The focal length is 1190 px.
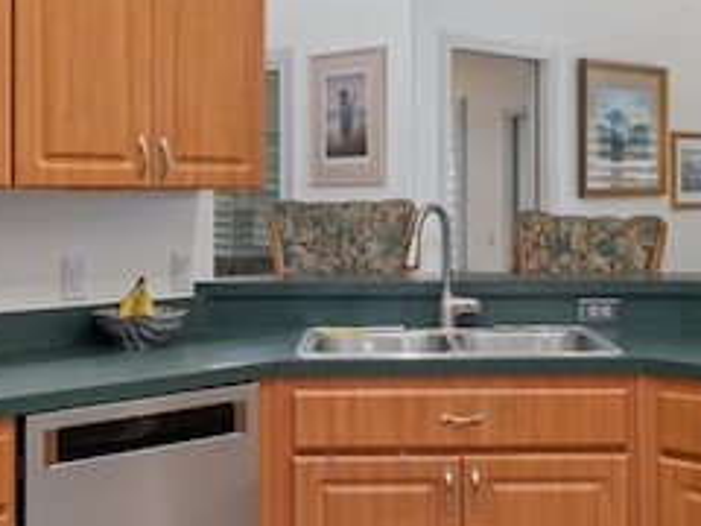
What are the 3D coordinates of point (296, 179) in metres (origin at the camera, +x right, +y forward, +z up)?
(-0.26, 5.86, 0.41)

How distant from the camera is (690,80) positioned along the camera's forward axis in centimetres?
721

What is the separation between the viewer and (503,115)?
304 inches

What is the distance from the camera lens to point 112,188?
2966 millimetres

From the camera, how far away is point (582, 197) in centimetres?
634

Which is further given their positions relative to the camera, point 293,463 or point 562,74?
point 562,74

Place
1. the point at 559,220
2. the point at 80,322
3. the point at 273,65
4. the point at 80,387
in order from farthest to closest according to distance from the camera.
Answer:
the point at 273,65 > the point at 559,220 > the point at 80,322 > the point at 80,387

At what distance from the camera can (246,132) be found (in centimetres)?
321

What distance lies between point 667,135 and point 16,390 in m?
5.28

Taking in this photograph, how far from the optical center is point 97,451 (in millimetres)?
2547

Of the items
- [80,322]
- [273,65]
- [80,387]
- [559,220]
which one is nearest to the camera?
[80,387]

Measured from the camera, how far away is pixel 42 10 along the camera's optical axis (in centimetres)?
279

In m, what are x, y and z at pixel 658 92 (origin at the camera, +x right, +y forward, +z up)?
(1.80, 6.88, 1.00)

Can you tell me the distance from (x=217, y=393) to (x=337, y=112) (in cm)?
306

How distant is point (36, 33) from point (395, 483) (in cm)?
134

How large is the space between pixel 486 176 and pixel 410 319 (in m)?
4.43

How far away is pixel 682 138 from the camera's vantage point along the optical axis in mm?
7142

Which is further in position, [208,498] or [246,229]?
[246,229]

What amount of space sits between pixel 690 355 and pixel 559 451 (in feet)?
1.28

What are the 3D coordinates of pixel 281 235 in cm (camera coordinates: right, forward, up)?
(-24, 422, 10)

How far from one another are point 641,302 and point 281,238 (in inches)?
53.1

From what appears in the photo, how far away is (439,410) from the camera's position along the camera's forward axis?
9.27 feet
